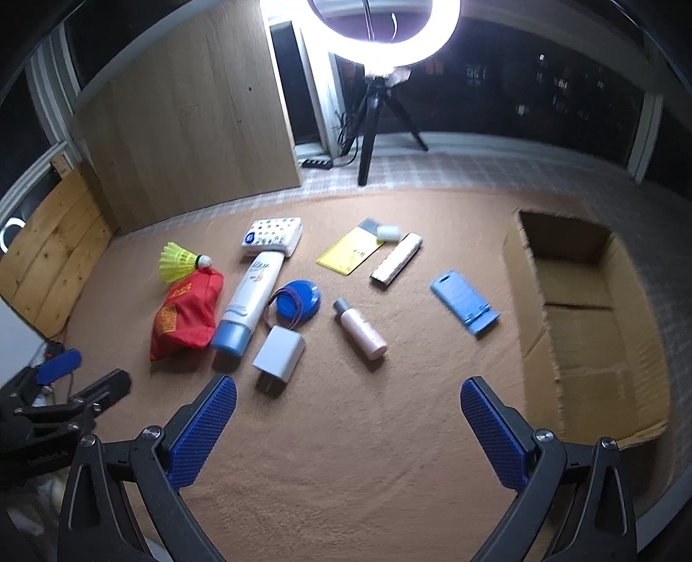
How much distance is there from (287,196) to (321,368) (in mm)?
347

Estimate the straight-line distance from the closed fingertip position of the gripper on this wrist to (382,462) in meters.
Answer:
0.140

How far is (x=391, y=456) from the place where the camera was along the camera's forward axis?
211 millimetres

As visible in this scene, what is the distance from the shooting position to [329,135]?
0.484m

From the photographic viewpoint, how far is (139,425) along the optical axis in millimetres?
256

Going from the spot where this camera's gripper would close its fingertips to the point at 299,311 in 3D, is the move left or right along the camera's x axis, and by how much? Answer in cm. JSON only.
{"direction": "left", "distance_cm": 5.5}

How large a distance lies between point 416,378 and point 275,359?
14.3 centimetres

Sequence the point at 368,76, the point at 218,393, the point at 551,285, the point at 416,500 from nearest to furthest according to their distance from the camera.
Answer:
the point at 218,393 → the point at 416,500 → the point at 551,285 → the point at 368,76

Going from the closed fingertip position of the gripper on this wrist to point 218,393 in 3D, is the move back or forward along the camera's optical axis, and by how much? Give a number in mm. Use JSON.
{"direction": "back", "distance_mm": 40}

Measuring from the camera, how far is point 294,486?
0.674ft

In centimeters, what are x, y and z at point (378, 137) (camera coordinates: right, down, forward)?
(7.2, -37.6, 53.2)

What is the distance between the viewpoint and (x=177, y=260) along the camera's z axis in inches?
14.05

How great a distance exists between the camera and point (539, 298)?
196 mm

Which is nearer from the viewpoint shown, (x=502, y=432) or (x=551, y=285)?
(x=502, y=432)

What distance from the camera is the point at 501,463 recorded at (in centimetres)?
6.6

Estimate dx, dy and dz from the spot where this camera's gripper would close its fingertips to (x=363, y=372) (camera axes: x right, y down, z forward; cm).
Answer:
(1.6, 3.7, 13.3)

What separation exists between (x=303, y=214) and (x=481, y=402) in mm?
403

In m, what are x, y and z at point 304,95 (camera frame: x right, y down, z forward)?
(-0.089, -0.432, 0.439)

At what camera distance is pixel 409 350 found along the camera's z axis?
0.267m

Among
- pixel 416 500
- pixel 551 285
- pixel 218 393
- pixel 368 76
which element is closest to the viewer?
pixel 218 393

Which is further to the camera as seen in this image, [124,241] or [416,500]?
[124,241]

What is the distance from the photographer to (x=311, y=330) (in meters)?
0.301

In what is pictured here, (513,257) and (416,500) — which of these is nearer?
(416,500)

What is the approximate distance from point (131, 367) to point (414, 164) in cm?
63.0

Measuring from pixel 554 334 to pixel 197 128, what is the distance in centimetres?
67.3

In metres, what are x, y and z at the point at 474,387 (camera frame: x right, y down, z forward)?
(0.051, 0.035, 0.093)

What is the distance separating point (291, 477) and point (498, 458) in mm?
211
